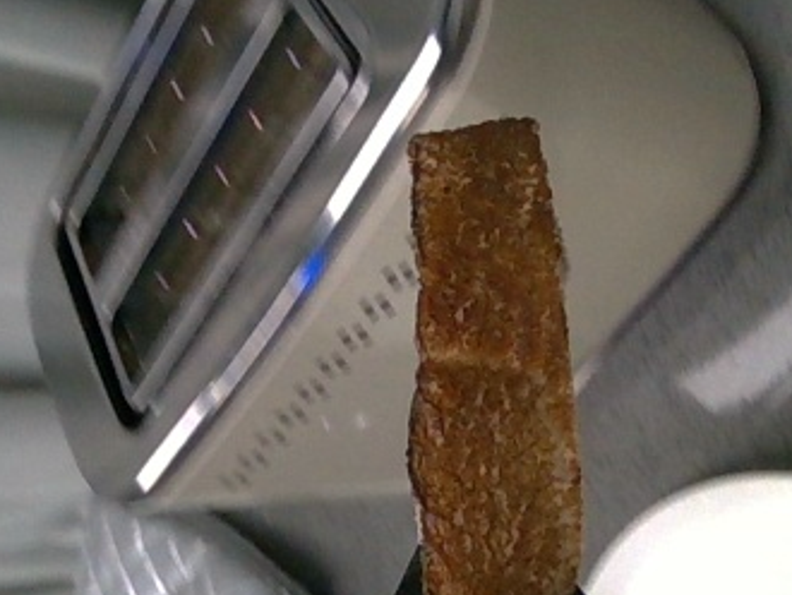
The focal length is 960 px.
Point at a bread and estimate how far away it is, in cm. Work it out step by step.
Position in the image: (495, 471)
Opposite edges: (413, 401), (571, 389)
Apparent size = sqrt((571 - 413)^2 + (401 - 389)^2) = 158 px
Physical size ≈ 1.4 cm
Distance = focal length * physical size / apparent size = 960 * 1.4 / 158 = 8.5 cm
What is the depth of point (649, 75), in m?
0.296
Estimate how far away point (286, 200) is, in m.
0.277
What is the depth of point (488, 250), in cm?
8.8
